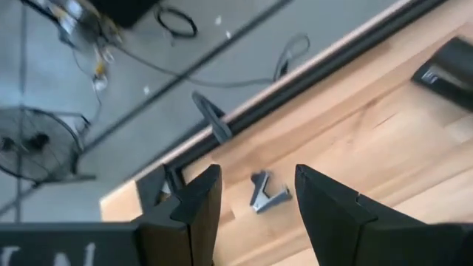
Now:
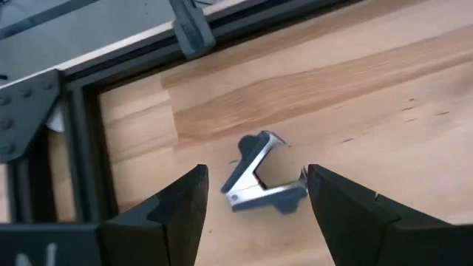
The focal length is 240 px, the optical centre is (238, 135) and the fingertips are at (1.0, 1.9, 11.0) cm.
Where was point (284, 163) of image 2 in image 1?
[276, 185]
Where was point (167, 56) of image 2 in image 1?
[211, 145]
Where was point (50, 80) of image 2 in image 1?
[160, 169]
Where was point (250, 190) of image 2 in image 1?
[262, 200]
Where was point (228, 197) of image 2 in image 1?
[254, 207]
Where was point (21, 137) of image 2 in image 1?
[151, 199]
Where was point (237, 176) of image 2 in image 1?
[255, 195]
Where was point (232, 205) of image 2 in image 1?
[256, 211]
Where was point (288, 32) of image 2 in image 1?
[266, 120]
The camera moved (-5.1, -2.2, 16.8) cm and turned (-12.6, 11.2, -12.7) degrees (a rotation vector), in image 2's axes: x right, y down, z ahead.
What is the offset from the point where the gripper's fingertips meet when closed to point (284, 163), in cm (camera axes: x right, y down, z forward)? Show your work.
In image 1: (276, 185)
Lens distortion: small
Without the rotation = (276, 185) rotated by (12.6, -11.2, 12.7) degrees = (223, 133)
Shift in x = 223 - 284 = -61 px
Pixels from centre = 223 - 238 = -15 px
Depth = (focal length * move right - pixels from centre * move ahead) / shift = (240 * (-5.1) - (-15) * 16.8) / (-61) = (-1224 - (-252)) / (-61) = -972 / (-61) = 15.9 cm
Right of the camera = (x - centre x) * depth / focal length = (284 - 238) * 15.9 / 240 = 3.0 cm
Down from the camera = (y - centre y) * depth / focal length = (163 - 135) * 15.9 / 240 = 1.9 cm
From the fingertips = (right, down, depth) - fingertips = (3.0, 1.9, 15.9) - (1.0, 1.9, 11.0) = (2.0, 0.0, 4.9) cm
Would the fingertips close on that exact spot? no
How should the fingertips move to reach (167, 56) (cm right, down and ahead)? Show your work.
In image 1: (211, 145)
Lens distortion: small
Without the rotation = (211, 145) rotated by (12.6, -11.2, 12.7) degrees = (165, 79)
Shift in y = 79 - 56 = 23 px
Pixels from centre = 79 - 135 = -56 px
Depth = (focal length * move down - pixels from centre * move ahead) / shift = (240 * (-2.2) - (-56) * 16.8) / 23 = (-528 - (-940.8)) / 23 = 412.8 / 23 = 17.9 cm
Right of the camera = (x - centre x) * depth / focal length = (167 - 238) * 17.9 / 240 = -5.3 cm
Down from the camera = (y - centre y) * depth / focal length = (56 - 135) * 17.9 / 240 = -5.9 cm
From the fingertips = (right, down, depth) - fingertips = (-5.3, -5.9, 17.9) - (1.0, 1.9, 11.0) = (-6.3, -7.8, 6.9) cm
Would the fingertips close on that exact spot? no
